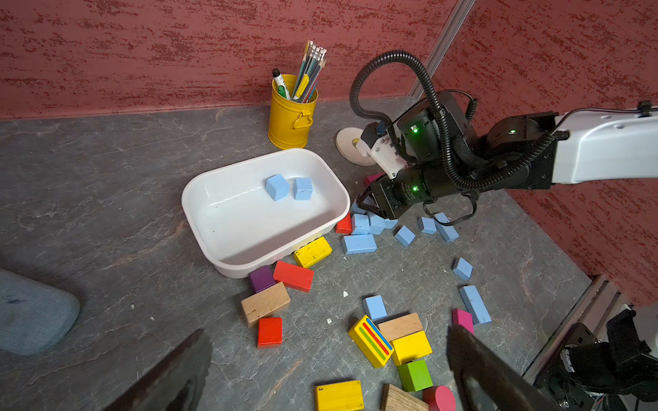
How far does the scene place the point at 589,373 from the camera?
1.221 ft

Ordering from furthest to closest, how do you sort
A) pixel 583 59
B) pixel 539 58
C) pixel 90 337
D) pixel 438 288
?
pixel 539 58, pixel 583 59, pixel 438 288, pixel 90 337

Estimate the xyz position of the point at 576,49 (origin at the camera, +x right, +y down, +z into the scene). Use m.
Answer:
(0.563, -0.333, 0.541)

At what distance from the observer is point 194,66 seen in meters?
0.484

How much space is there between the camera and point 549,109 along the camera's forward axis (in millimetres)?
604

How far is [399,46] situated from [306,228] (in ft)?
1.971

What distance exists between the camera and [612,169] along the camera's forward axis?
9.10 inches

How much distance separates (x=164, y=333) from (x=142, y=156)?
11.58 inches

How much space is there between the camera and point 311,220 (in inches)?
17.73

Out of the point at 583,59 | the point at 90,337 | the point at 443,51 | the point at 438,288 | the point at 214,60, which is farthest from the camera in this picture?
the point at 443,51

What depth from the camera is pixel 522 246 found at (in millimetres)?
578

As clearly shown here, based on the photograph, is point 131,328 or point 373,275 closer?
point 131,328

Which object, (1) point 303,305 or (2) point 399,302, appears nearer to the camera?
(1) point 303,305

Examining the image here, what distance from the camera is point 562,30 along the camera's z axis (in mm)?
552

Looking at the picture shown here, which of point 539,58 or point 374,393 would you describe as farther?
point 539,58

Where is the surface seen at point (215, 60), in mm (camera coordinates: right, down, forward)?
(-235, -282, 493)

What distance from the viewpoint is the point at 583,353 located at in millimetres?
390

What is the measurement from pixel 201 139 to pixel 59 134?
8.47 inches

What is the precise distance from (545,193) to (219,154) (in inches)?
32.79

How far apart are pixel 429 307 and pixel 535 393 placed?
394 millimetres

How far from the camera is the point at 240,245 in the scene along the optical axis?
38.4cm

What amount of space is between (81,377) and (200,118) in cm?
43.5

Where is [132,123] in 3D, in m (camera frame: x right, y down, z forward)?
(-0.381, -0.150, 0.462)
